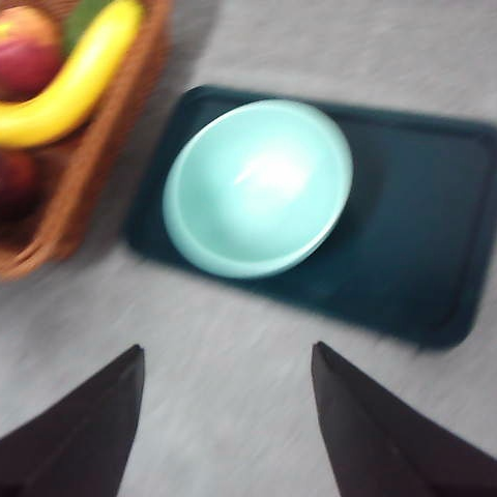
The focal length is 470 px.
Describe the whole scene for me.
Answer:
A light mint-green bowl sits on the left part of a dark teal tray, on a grey surface. A brown basket at the top left holds a yellow banana and some reddish round fruit. Two dark gripper fingers come in from the bottom of the view, and the image is a bit blurry.
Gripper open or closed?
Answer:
Open, fingers apart.
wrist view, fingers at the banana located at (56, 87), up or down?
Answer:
up
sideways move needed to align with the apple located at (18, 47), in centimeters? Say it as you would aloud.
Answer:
eighteen centimetres to the left
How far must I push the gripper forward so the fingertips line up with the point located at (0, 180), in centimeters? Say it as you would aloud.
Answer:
twenty-six centimetres
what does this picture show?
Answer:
A wrist-camera view of a mint-coloured bowl on a dark tray, with a basket of fruit off to the upper left.
